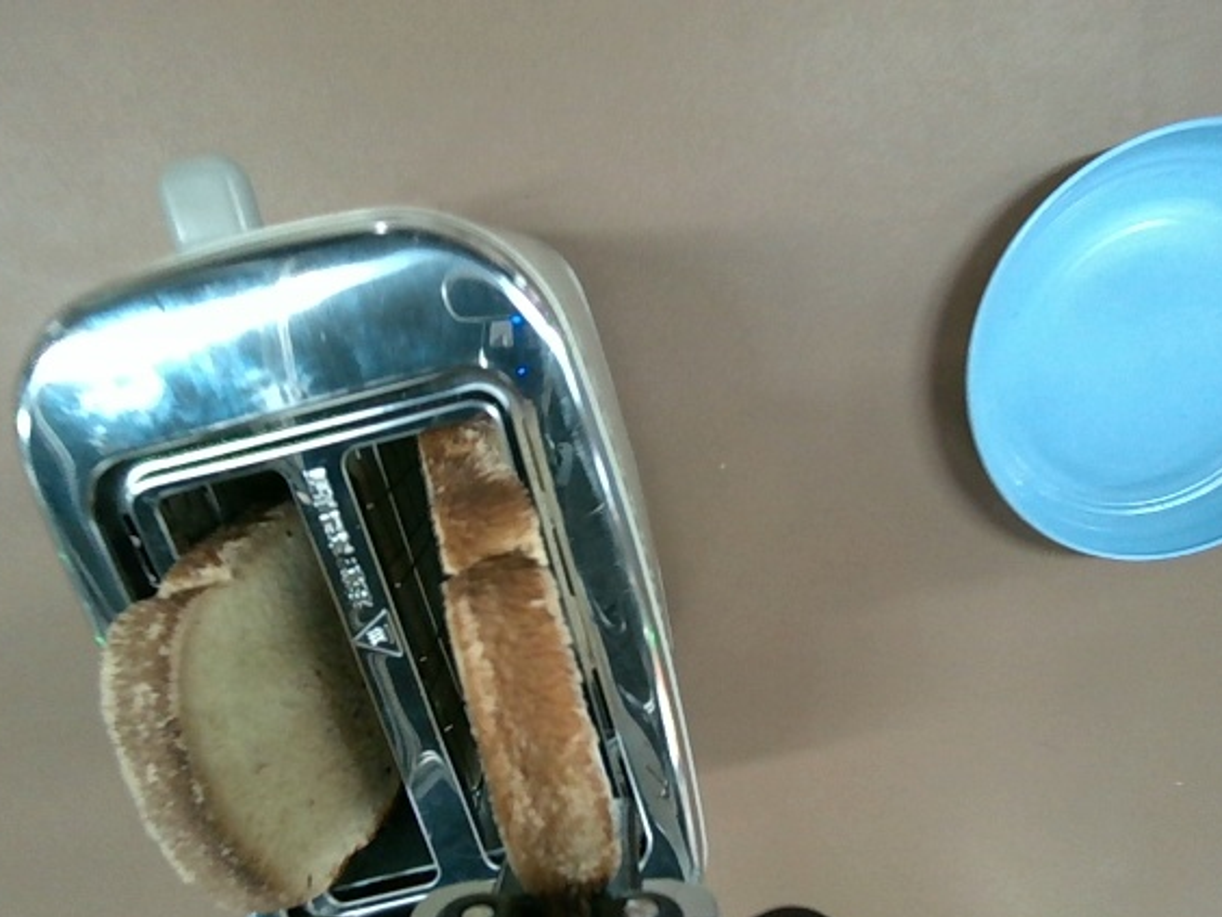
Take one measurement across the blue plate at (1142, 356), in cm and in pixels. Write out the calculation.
Actual size ≈ 19.6 cm
Edges: (1142, 137), (1142, 558)
Size in the image = 558 - 137 = 421 px
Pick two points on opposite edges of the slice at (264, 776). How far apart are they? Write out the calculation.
Actual size ≈ 9.6 cm
Edges: (178, 565), (313, 894)
Size in the image = sqrt((313 - 178)^2 + (894 - 565)^2) = 356 px
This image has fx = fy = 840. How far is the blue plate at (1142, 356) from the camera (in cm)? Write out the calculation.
Depth = focal length * actual size / size in the image = 840 * 19.6 / 421 = 39.1 cm
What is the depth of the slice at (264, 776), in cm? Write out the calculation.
Depth = focal length * actual size / size in the image = 840 * 9.6 / 356 = 22.7 cm
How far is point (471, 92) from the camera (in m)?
0.357
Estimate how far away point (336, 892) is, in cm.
26.7
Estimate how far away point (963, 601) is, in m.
0.442
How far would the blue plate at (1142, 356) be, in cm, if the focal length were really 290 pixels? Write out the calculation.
Depth = focal length * actual size / size in the image = 290 * 19.6 / 421 = 13.5 cm
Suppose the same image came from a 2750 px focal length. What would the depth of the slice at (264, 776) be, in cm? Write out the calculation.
Depth = focal length * actual size / size in the image = 2750 * 9.6 / 356 = 74.2 cm
